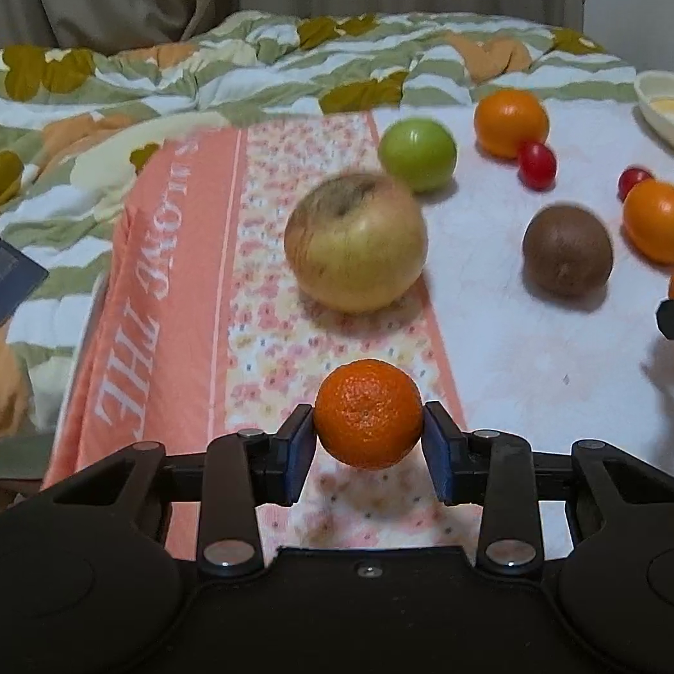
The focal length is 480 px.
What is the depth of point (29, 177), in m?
0.704
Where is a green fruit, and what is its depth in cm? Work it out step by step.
Location: (418, 148)
Endpoints: (387, 129), (452, 175)
Span in pixels = sqrt((452 - 387)^2 + (175 - 129)^2) = 80 px
Physical span ≈ 5.2 cm
Depth = focal length * physical span / span in pixels = 480 * 5.2 / 80 = 31.2 cm
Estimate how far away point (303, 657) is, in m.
0.043
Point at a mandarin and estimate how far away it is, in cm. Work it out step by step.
Location: (368, 419)
Endpoints: (368, 359), (368, 469)
Span in pixels = 469 - 359 = 110 px
Physical span ≈ 3.4 cm
Depth = focal length * physical span / span in pixels = 480 * 3.4 / 110 = 14.8 cm
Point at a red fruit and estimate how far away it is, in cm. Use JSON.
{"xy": [535, 159], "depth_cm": 31.0}
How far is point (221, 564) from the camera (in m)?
0.058
